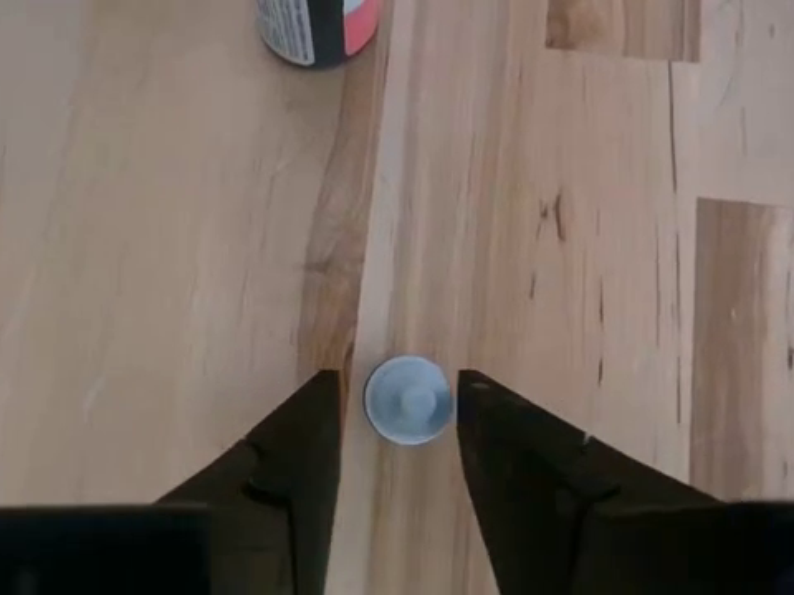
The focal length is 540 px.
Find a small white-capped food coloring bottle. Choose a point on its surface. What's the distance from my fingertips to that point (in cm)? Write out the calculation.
Where the fingertips would meet: at (404, 389), depth: about 10.9 cm
Small white-capped food coloring bottle: at (406, 399), depth: about 10.3 cm
Forward = object depth - fingertip depth = 10.3 - 10.9 = -0.6 cm
Right of the fingertips: about 0.0 cm
Down from the fingertips: about 0.1 cm
Total distance = sqrt(forward^2 + right^2 + down^2) = sqrt((-0.6)^2 + 0.0^2 + 0.1^2) = 0.6 cm
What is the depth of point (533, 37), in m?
0.151
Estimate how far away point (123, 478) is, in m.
0.135
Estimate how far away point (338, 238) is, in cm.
14.3
